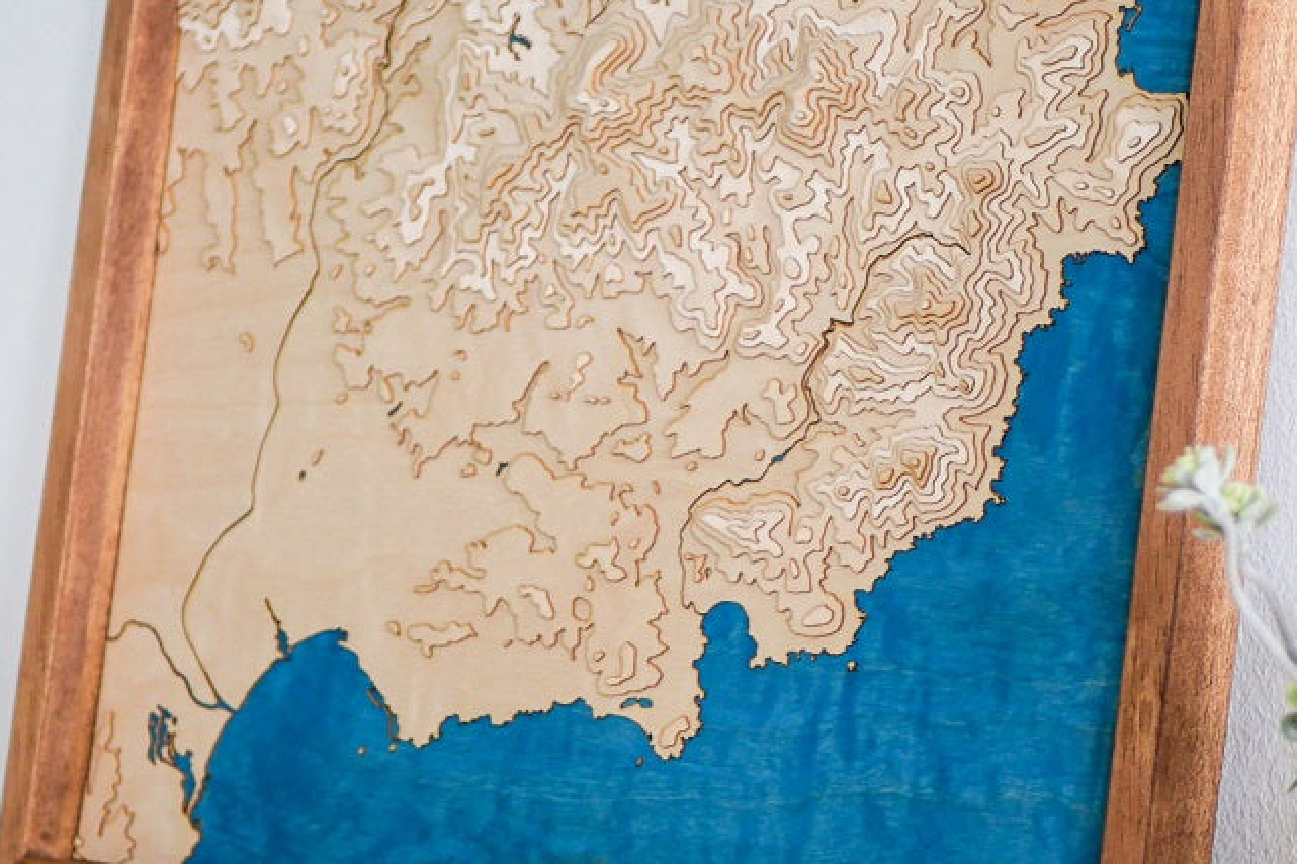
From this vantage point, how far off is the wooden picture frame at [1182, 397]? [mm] 951 millimeters
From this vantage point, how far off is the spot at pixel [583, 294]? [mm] 1045 millimeters
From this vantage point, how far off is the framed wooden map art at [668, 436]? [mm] 1028 millimeters
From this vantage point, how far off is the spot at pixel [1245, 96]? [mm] 954 millimeters
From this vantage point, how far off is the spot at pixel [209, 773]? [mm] 1092 millimeters
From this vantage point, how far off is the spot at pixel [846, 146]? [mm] 1010 millimeters
